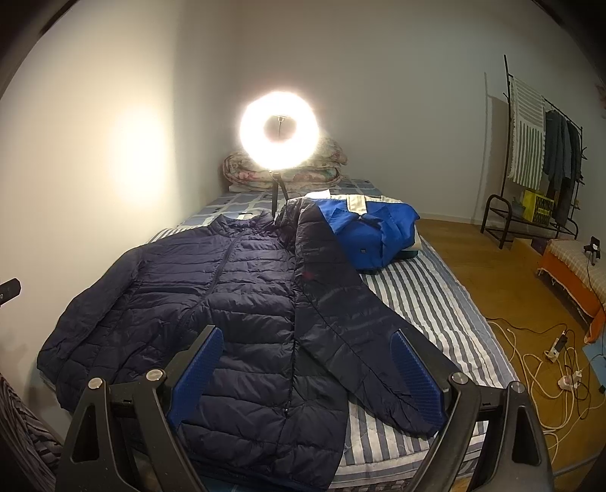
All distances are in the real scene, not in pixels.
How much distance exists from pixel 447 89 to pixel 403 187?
3.541 feet

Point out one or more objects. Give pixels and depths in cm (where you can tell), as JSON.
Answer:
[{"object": "striped bed", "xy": [435, 303], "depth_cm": 42.8}, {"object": "navy quilted puffer jacket", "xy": [235, 294], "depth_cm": 43.1}, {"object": "clothes rack", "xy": [507, 79]}, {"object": "tripod", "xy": [275, 187], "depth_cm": 93.2}]

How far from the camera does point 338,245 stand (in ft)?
1.66

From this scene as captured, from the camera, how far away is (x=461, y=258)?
1.29 m

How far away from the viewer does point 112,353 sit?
0.29m

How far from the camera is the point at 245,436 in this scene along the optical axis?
20.5 cm

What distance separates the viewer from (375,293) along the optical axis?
0.46 metres

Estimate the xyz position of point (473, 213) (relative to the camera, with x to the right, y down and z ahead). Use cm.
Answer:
(168.6, -48.3, 187.7)

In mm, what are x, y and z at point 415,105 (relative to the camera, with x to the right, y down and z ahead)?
(928, -1302, 1490)

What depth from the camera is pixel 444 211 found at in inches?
74.85

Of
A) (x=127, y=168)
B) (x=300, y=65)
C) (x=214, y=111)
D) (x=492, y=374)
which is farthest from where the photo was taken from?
(x=300, y=65)

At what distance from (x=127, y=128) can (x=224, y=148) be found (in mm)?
888

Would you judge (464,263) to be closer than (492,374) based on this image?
No

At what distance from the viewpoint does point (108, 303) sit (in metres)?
0.40

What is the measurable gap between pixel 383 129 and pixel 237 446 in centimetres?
204.3

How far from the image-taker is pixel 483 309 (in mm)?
864

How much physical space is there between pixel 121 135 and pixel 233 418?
2.731 ft

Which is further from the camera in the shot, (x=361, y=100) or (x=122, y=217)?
(x=361, y=100)
